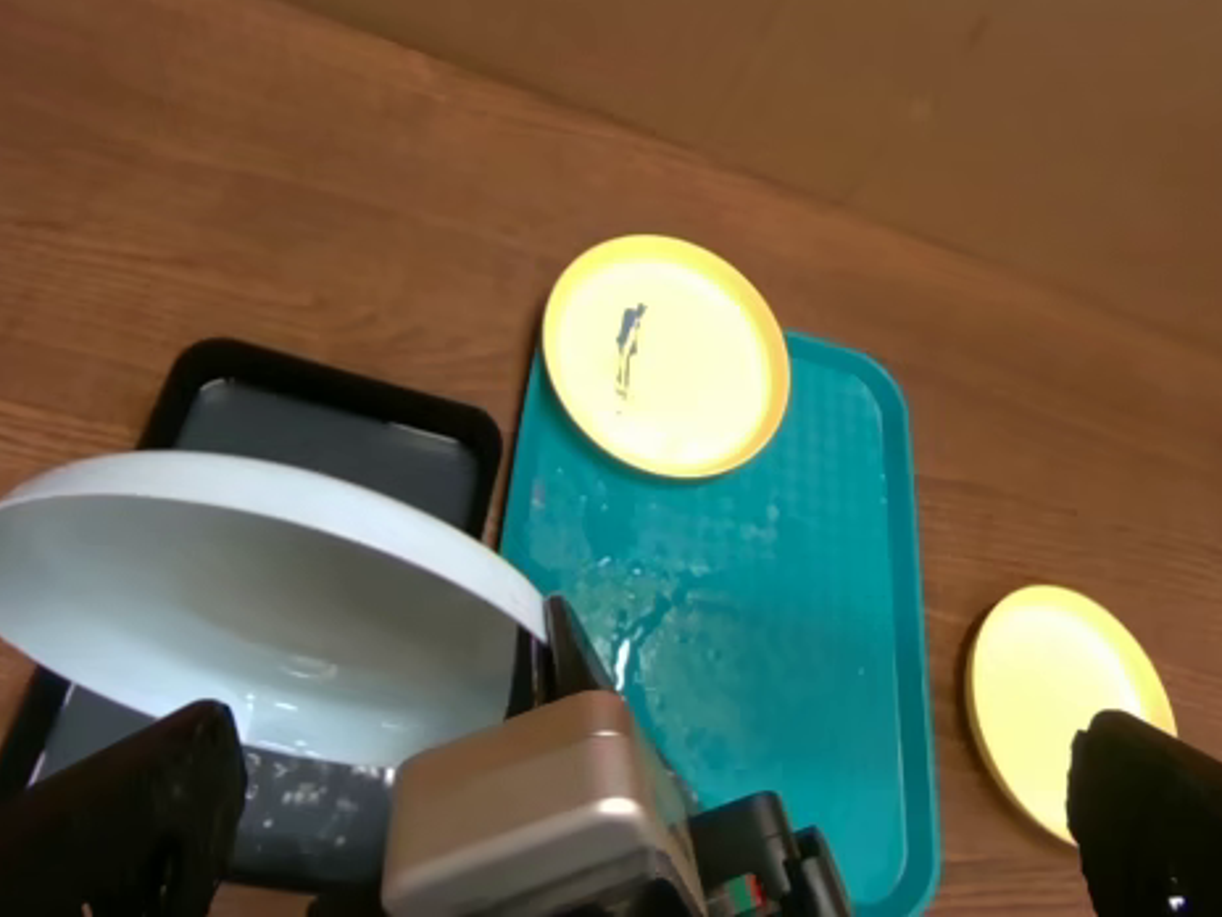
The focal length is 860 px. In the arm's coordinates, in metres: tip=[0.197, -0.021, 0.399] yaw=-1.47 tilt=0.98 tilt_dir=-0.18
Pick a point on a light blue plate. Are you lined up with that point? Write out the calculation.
Light blue plate: pixel (235, 602)
Spot straight below the gripper: (557, 779)
Gap right in the picture ≈ -0.061 m
Gap up in the picture ≈ 0.062 m
Picture right, in the arm's axes = (cos(yaw), sin(yaw)) = (cos(-1.47), sin(-1.47)) = (0.101, -0.995)
Picture up, in the arm's axes = (-sin(yaw), cos(yaw)) = (0.995, 0.101)
Move = gap right · picture right + gap up · picture up = -0.061 · (0.101, -0.995) + 0.062 · (0.995, 0.101) = (0.056, 0.067) m
New position = tip + move = (0.197, -0.021) + (0.056, 0.067) = (0.253, 0.046) m
Length of the move = √(0.056² + 0.067²) = 0.087 m
Lined up (within 0.02 m)? 0.087 ≥ 0.02, so no
